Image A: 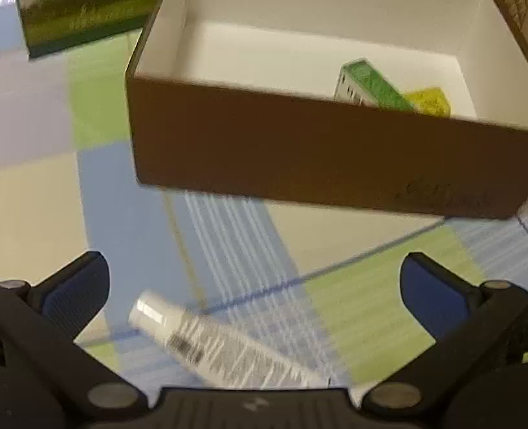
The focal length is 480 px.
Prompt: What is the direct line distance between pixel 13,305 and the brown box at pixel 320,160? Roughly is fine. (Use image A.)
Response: 0.29 metres.

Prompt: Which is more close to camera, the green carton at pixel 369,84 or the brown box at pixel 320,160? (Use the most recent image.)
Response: The brown box.

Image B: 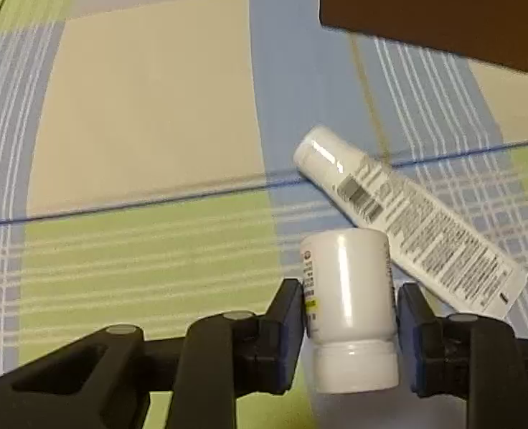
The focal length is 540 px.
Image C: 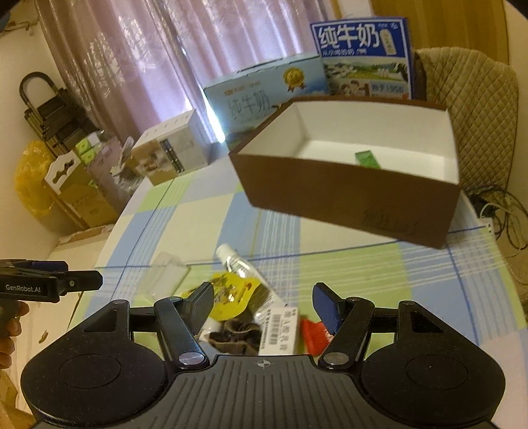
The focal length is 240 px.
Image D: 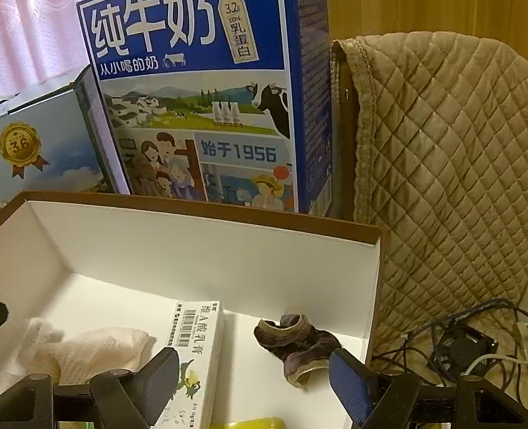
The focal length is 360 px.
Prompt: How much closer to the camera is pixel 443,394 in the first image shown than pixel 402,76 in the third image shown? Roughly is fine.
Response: 0.33 metres.

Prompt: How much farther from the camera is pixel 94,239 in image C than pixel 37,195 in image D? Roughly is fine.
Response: 0.82 metres.

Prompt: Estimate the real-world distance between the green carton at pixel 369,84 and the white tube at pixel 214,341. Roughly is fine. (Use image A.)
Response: 0.26 metres.

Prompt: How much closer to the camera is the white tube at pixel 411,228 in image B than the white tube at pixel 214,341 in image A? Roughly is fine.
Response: 0.04 metres.

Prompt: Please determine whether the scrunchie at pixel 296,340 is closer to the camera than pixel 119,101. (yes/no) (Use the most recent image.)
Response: Yes.

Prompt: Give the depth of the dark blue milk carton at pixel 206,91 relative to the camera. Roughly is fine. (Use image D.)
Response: 0.30 metres.

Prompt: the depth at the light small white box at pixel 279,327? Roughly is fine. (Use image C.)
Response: 0.26 metres.

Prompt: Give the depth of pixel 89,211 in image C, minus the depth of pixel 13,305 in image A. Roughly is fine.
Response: 1.02 metres.

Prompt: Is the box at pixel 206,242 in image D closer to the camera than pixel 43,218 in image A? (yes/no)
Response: Yes.

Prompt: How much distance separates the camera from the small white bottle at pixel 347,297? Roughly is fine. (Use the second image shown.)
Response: 0.14 metres.

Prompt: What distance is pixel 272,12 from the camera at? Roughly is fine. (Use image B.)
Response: 0.37 metres.

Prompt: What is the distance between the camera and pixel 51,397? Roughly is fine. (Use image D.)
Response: 0.07 metres.

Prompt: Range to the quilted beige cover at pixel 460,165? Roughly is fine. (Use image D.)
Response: 0.44 metres.

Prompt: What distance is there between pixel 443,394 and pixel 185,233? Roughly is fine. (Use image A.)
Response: 0.32 metres.

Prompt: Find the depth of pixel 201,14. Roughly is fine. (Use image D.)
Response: 0.26 metres.

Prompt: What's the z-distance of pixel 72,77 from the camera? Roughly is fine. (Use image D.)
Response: 0.31 metres.

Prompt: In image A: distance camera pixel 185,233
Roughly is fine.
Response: 0.37 metres.

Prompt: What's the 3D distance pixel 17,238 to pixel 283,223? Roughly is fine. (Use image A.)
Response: 0.21 metres.

